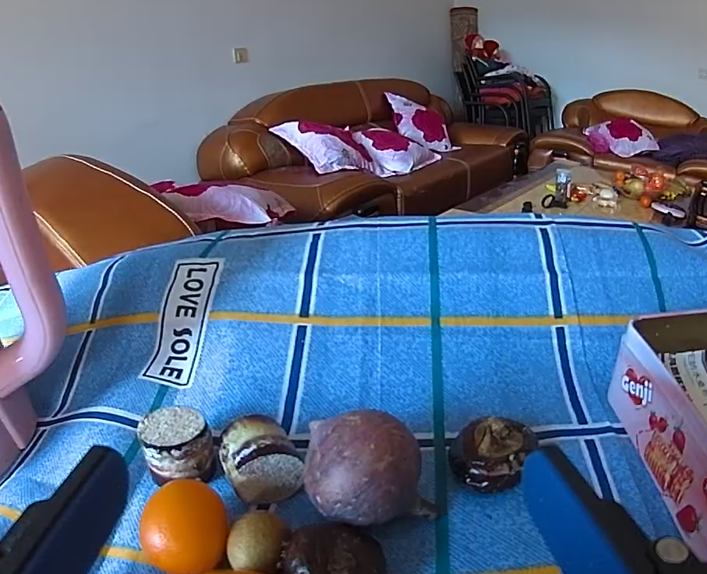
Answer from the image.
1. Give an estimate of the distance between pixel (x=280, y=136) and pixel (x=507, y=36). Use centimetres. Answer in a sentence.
The straight-line distance between pixel (x=280, y=136) and pixel (x=507, y=36) is 277.9 centimetres.
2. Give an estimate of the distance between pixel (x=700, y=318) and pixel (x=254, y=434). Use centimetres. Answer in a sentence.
The straight-line distance between pixel (x=700, y=318) and pixel (x=254, y=434) is 25.5 centimetres.
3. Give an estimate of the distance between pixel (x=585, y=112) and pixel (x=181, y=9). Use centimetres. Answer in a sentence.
The straight-line distance between pixel (x=585, y=112) and pixel (x=181, y=9) is 297.3 centimetres.
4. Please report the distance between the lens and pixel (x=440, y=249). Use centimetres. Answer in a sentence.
Pixel (x=440, y=249) sits 30.8 centimetres from the camera.
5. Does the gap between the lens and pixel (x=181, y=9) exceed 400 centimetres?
Nope.
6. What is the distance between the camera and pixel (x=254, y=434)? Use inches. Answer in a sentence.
The estimated depth of pixel (x=254, y=434) from the camera is 7.7 inches.
